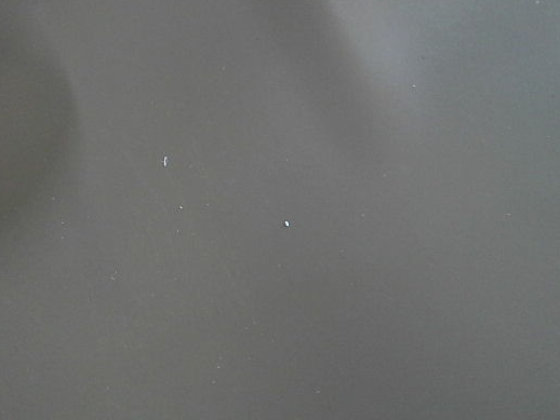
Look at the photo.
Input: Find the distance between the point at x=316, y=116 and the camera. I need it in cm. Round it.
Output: 37 cm
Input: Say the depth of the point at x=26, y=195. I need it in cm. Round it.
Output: 37 cm
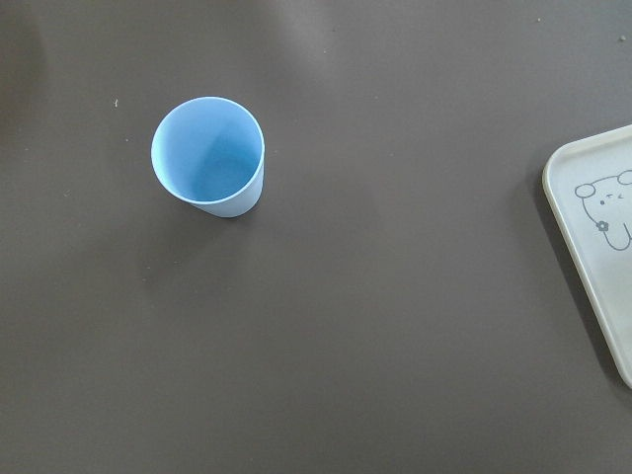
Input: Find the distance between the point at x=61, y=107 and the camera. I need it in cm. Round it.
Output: 40 cm
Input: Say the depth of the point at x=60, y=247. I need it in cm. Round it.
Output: 38 cm
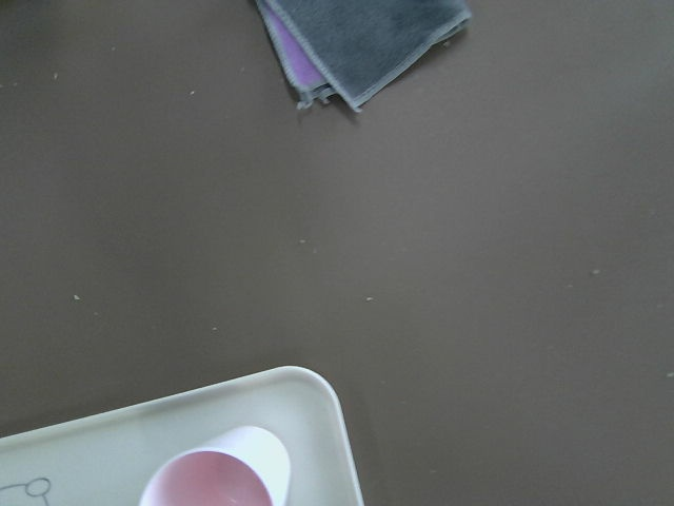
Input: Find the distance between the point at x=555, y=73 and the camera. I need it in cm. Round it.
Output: 34 cm
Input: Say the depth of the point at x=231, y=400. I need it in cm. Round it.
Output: 34 cm
